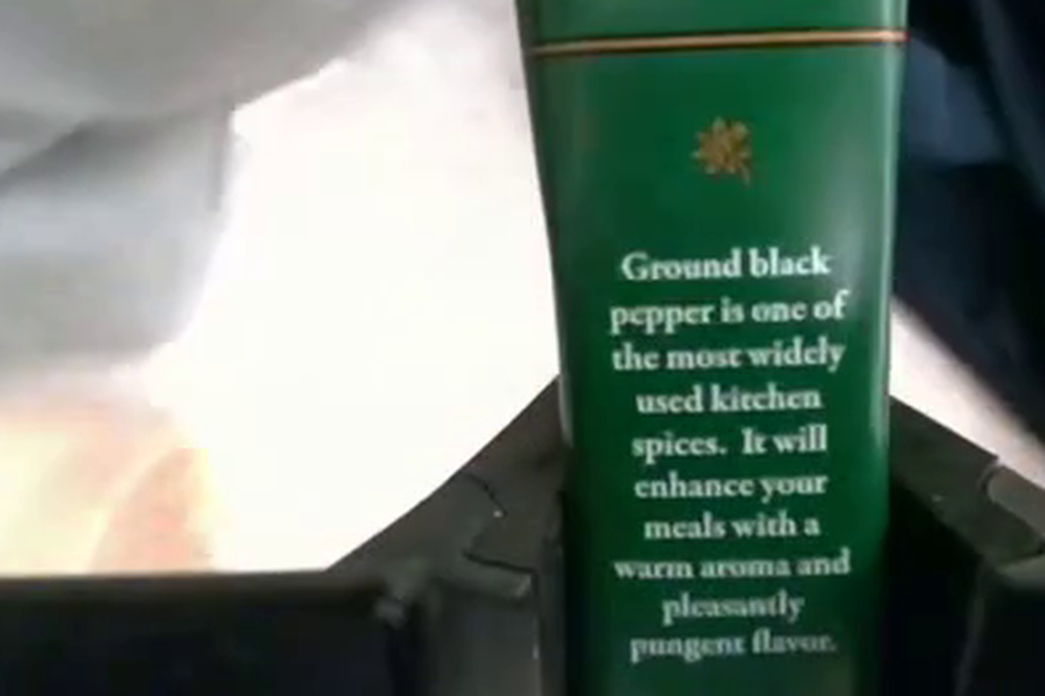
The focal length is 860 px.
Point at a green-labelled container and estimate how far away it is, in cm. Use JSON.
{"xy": [711, 1], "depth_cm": 5.9}
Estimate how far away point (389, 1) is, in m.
0.15
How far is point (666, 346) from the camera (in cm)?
6.5
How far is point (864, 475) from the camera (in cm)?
6.7
